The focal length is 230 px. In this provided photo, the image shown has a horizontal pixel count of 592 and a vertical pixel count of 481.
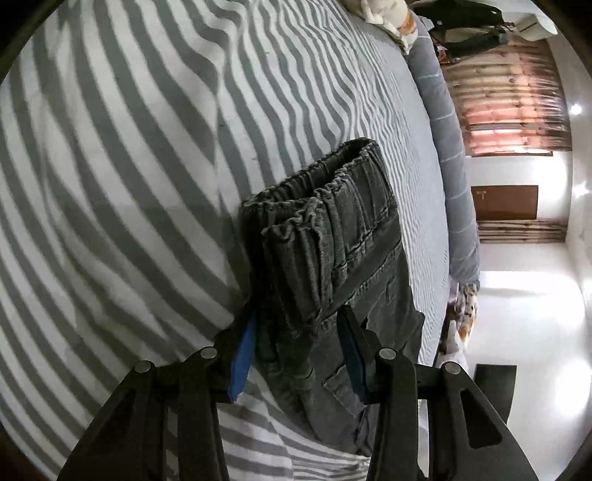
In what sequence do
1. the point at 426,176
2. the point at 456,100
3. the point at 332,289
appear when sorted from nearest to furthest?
the point at 332,289, the point at 426,176, the point at 456,100

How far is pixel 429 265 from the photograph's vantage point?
1.243 feet

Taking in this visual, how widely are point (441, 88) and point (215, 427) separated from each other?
3.641 feet

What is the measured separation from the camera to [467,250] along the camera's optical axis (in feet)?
3.360

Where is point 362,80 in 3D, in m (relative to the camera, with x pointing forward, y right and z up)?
(0.155, 0.058, 0.150)

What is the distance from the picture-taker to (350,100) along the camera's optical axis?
0.452 feet

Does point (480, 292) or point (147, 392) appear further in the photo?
point (480, 292)

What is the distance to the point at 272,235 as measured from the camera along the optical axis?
0.258 feet

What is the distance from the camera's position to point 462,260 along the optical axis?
3.522 feet

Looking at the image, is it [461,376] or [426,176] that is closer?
[461,376]

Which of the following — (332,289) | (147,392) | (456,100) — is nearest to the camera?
(147,392)

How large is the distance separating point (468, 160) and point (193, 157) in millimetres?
3802

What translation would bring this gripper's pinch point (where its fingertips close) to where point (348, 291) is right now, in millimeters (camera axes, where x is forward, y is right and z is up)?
(-19, 27, 14)

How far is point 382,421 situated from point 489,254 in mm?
4094

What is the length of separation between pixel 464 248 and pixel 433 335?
2.290 feet

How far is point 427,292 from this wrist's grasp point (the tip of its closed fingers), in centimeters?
36.4

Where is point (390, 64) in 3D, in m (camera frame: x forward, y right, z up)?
(0.251, 0.151, 0.298)

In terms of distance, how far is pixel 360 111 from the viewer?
0.149 metres

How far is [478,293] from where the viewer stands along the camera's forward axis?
236.2 centimetres

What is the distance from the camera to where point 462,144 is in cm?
75.7

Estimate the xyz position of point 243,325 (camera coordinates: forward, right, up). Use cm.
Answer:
(8.5, -2.1, -3.0)

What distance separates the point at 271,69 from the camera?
0.082 m

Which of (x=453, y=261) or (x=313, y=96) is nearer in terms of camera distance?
(x=313, y=96)

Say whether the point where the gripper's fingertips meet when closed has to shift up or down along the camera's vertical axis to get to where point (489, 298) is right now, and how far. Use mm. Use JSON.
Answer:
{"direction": "down", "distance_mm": 625}

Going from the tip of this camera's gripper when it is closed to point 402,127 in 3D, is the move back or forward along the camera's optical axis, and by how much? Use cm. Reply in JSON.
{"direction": "forward", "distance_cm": 11.1}

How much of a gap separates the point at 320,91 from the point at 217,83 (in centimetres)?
7.6

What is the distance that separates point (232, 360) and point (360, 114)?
17.8cm
